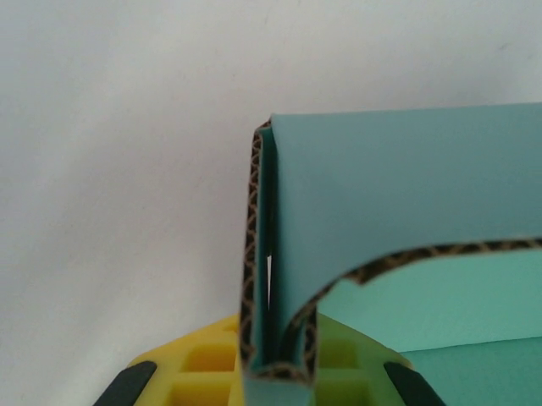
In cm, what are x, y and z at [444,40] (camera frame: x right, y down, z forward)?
(7.9, -7.3, 14.7)

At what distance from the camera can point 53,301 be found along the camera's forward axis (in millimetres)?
149

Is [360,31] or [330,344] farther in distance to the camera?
[360,31]

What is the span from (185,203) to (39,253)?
6.9cm

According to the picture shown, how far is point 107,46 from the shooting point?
0.464 ft

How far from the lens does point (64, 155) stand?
144 mm

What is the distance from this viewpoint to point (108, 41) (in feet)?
0.464

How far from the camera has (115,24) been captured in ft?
0.463

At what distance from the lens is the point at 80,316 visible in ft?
0.492

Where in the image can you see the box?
(398, 211)

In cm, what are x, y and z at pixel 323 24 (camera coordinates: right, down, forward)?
(2.4, -7.8, 14.4)

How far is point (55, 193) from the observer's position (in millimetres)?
145

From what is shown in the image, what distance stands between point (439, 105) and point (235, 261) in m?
0.117

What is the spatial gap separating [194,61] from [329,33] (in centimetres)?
6.0

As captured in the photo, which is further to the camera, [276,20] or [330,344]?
[276,20]

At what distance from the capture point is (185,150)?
5.76 inches

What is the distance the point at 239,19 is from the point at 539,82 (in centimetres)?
13.9
